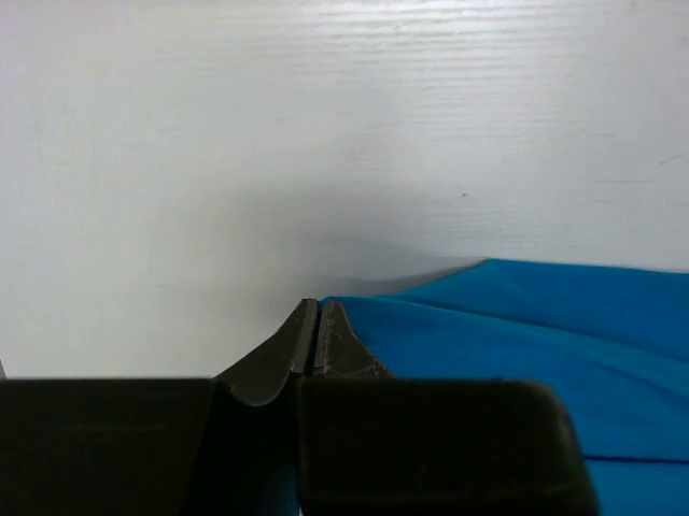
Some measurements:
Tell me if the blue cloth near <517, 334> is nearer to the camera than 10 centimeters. nope
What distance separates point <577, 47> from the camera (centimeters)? ~19.2 centimeters
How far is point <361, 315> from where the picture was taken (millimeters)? ~244 millimeters
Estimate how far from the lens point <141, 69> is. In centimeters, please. ~21.2 centimeters
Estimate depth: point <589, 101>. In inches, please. ~7.9 inches
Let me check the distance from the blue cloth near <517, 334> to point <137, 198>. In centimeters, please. ~22.9 centimeters
